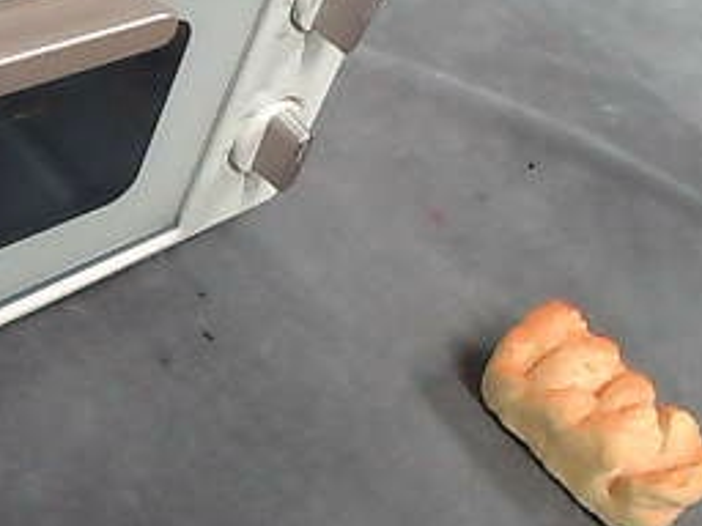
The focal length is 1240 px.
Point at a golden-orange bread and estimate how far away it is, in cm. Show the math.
Position in the image: (599, 417)
Endpoints: (508, 332), (687, 511)
Size in the image = sqrt((687 - 508)^2 + (511 - 332)^2) = 253 px
Actual size ≈ 10.3 cm
Depth = focal length * actual size / size in the image = 1240 * 10.3 / 253 = 50.5 cm
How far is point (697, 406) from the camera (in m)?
0.610
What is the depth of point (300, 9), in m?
0.446
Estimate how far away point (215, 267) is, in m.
0.550
